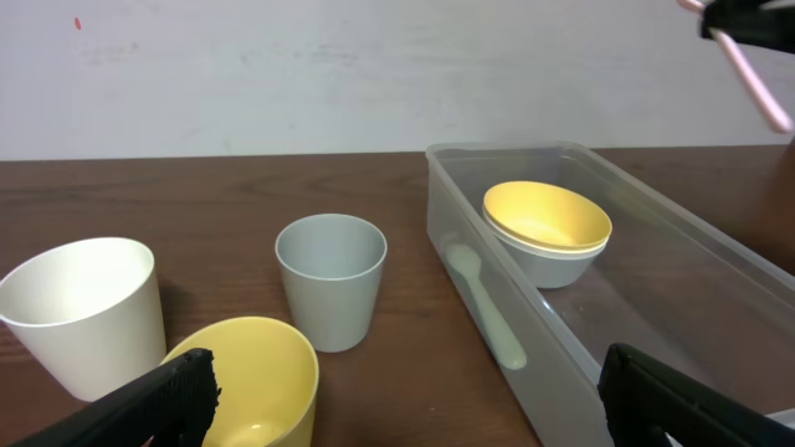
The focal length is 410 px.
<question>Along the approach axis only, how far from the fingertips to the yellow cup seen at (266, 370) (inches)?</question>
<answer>roughly 4.0 in</answer>
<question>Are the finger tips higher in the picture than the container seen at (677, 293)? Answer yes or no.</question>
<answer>no</answer>
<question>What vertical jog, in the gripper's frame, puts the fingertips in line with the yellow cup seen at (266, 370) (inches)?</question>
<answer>down 4.2 in</answer>
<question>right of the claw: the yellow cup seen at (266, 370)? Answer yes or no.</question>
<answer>no</answer>
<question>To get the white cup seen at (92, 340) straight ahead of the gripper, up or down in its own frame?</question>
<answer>down</answer>
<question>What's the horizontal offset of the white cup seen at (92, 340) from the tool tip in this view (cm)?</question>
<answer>left 17.0 cm</answer>
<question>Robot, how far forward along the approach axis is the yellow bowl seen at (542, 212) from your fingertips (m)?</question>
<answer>roughly 0.312 m</answer>
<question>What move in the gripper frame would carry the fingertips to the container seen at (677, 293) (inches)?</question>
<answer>right 9.1 in; down 5.0 in; forward 8.0 in</answer>
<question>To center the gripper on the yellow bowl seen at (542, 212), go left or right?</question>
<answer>right</answer>
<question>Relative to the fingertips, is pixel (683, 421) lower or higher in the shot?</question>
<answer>lower</answer>
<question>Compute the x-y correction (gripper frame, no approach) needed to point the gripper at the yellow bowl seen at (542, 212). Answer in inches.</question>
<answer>right 5.8 in; down 4.0 in</answer>
